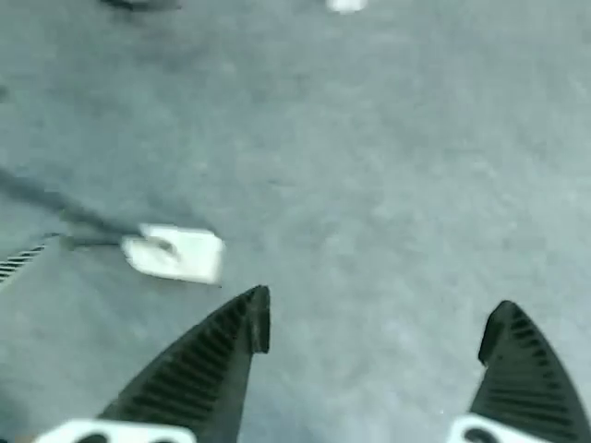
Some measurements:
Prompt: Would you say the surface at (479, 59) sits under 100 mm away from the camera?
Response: No

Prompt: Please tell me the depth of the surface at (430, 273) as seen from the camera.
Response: 267 mm

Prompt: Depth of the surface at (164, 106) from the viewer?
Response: 266 mm

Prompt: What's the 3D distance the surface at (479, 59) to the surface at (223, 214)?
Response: 187 mm

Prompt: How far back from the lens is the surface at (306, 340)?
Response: 274 mm

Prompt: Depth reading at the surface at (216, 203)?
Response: 269 mm

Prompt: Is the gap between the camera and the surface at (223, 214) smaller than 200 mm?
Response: No

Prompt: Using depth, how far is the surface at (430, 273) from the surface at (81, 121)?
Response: 244 mm

